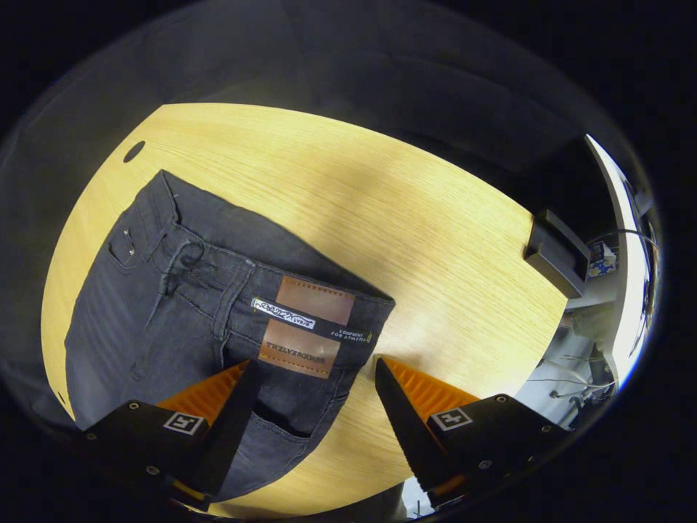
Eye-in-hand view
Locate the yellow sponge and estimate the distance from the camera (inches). Yellow sponge not visible.
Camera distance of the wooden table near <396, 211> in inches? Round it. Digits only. 7
